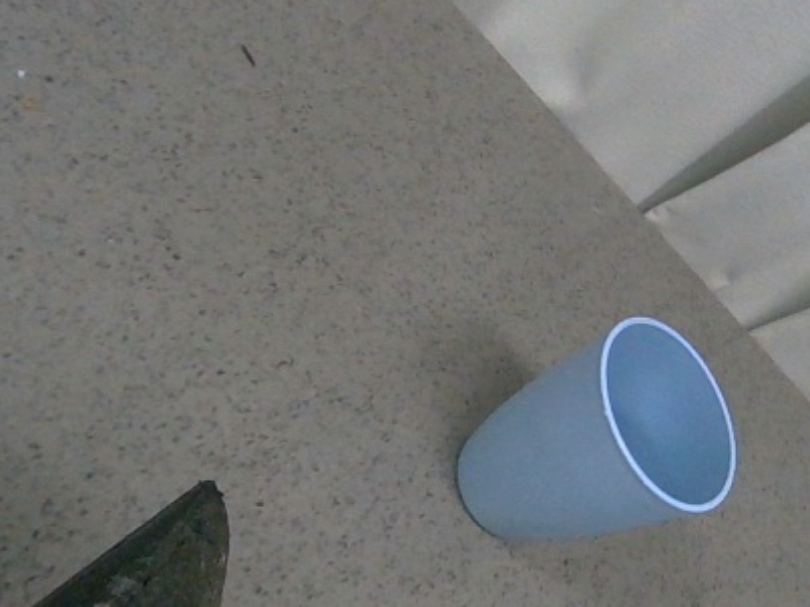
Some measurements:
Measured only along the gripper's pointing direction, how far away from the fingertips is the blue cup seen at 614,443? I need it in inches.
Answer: Approx. 6.0 in.
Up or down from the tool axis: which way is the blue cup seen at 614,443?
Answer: You'd move down.
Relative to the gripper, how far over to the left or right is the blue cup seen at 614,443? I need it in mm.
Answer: Something like 37 mm to the right.
